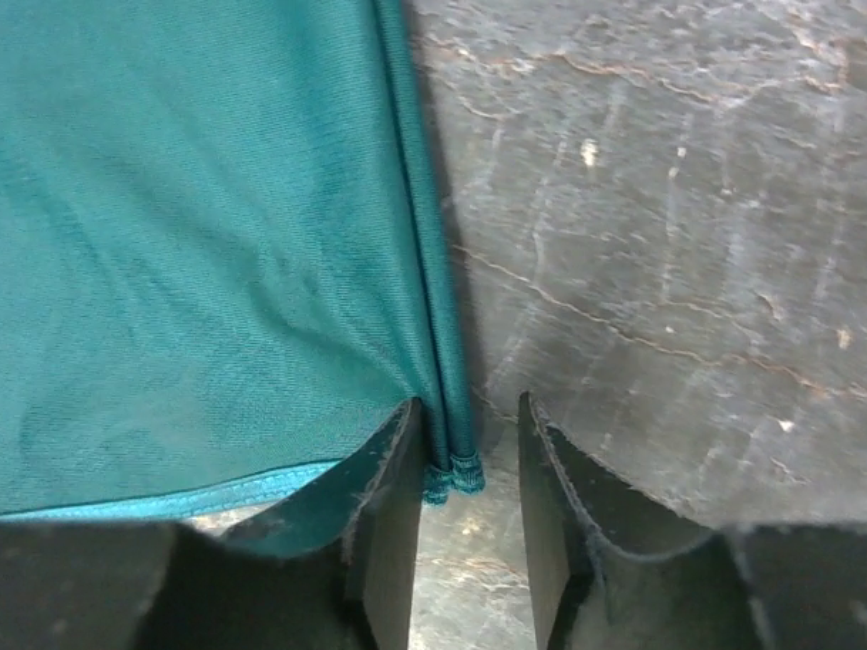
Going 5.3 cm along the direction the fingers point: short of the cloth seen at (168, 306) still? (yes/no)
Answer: No
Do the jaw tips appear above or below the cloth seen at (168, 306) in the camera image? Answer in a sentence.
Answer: In the camera image, the jaw tips are below the cloth seen at (168, 306).
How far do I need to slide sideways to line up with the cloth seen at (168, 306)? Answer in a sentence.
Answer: The off-center distance of the cloth seen at (168, 306) from the gripper centerline is 7.6 cm left.
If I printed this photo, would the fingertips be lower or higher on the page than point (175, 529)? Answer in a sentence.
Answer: In the photo, the fingertips appear higher than point (175, 529).
